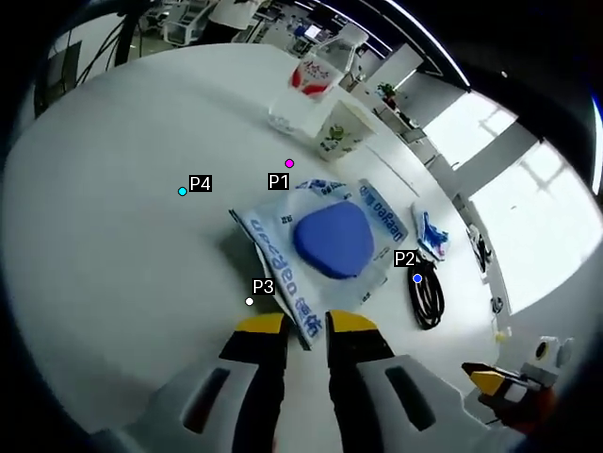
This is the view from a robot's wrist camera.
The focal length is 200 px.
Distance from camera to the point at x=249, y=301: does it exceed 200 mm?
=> no
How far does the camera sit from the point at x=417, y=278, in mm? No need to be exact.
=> roughly 252 mm
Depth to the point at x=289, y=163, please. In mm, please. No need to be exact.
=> roughly 223 mm
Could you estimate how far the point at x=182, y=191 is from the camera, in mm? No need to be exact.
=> roughly 129 mm
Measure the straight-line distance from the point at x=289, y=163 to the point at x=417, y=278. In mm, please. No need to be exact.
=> roughly 238 mm
